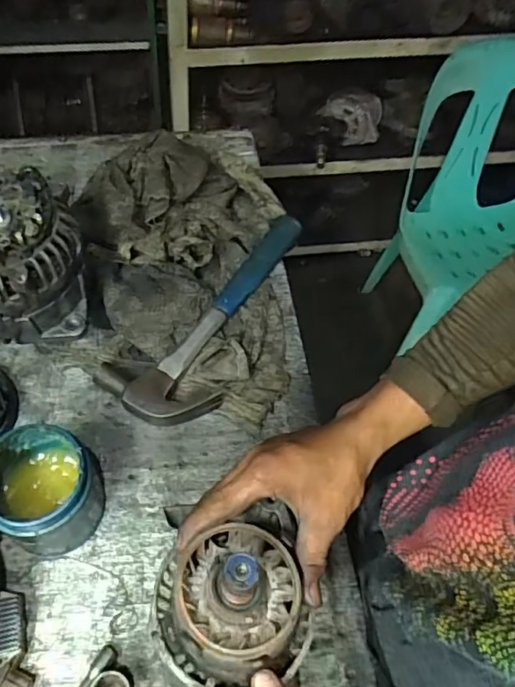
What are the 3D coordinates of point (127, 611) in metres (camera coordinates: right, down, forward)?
(-0.115, 0.236, 0.454)

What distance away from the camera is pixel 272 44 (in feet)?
3.904

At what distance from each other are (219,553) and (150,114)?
4.770ft

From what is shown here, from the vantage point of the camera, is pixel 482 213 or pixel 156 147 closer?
pixel 156 147

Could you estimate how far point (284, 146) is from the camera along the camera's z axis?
146.2 cm

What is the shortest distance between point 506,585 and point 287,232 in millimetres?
490

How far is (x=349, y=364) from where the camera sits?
1885mm

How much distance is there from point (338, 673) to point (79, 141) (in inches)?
30.58

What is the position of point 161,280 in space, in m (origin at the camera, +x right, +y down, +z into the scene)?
(-0.117, -0.075, 0.620)

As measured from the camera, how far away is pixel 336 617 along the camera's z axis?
1.565 feet

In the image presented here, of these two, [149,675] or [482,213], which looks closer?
[149,675]

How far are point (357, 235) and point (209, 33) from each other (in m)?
0.851

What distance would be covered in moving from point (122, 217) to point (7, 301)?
0.195 meters

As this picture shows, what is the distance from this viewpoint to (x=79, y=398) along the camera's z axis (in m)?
0.560

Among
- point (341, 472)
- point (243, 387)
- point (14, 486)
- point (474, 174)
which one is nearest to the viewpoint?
point (341, 472)

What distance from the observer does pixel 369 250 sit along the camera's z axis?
1.879 meters

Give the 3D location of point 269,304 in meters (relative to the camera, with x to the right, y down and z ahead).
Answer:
(0.013, -0.048, 0.641)

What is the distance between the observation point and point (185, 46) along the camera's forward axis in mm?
1192

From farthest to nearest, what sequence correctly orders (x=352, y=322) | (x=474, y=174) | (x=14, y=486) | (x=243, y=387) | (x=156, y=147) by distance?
(x=352, y=322) > (x=474, y=174) > (x=156, y=147) > (x=243, y=387) > (x=14, y=486)

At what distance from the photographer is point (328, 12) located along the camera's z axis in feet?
3.931

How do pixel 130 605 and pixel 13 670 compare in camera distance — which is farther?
pixel 130 605

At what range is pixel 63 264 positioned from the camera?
1.631 ft

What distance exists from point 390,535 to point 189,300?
32.6cm
